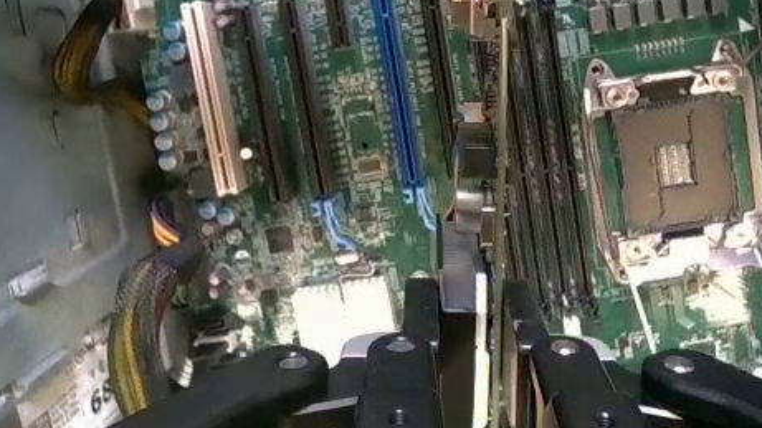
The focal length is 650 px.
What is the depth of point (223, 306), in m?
0.30
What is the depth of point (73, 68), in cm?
22.9
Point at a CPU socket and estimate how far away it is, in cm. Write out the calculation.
Pixel: (673, 154)
Opposite edges: (663, 72), (688, 271)
Size in pixels = √((688 - 663)² + (271 - 72)²) = 201 px
Real size ≈ 8.6 cm
Depth = focal length × real size / size in pixels = 650 × 8.6 / 201 = 27.8 cm
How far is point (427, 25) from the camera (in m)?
0.28
